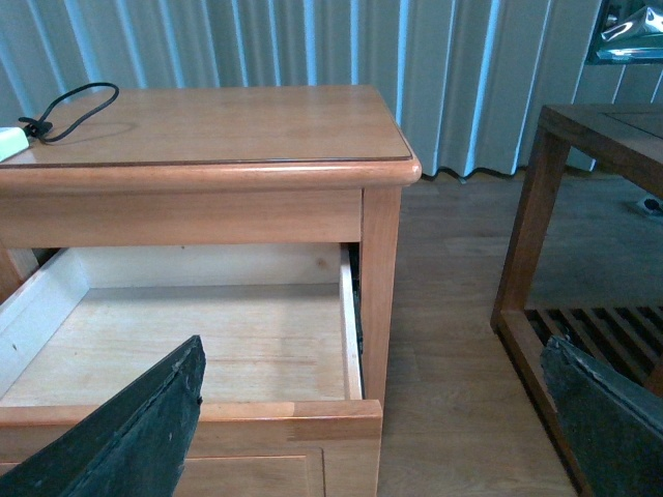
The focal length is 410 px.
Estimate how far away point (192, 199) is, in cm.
40.2
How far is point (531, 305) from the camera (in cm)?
89.7
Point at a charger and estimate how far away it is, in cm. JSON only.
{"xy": [12, 137], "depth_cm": 39.9}
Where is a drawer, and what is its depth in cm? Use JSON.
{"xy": [97, 316], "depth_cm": 49.7}
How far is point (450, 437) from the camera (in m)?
0.690
